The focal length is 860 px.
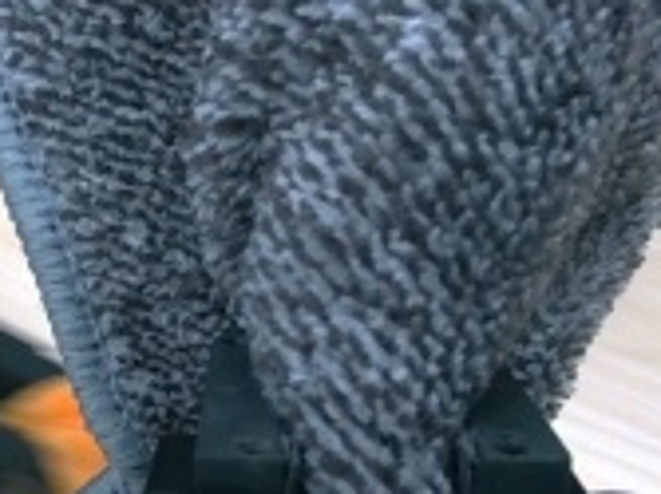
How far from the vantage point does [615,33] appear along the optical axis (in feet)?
0.246

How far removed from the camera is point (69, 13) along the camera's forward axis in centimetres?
8.5

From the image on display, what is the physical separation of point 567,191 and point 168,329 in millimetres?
43

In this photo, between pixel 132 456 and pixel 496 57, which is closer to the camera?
pixel 496 57

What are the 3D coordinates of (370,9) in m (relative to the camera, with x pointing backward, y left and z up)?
(-0.074, -0.003, 0.020)

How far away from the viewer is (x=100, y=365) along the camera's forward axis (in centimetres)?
9.3

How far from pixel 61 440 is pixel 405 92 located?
0.140 metres

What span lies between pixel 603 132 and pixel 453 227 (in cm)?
1.5

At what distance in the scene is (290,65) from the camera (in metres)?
0.077

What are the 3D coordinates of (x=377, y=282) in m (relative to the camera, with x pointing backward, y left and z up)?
(-0.076, -0.004, -0.003)

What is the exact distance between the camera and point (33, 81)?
0.086 meters

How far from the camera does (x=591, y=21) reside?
7.4cm

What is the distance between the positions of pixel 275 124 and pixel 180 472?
0.035 metres

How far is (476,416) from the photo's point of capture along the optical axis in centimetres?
8.0

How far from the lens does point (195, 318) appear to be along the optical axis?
0.304 feet

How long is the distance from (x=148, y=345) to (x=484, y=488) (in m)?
0.039

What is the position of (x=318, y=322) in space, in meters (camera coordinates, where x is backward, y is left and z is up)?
(-0.077, 0.001, -0.007)

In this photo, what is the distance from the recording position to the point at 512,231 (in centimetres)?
7.6
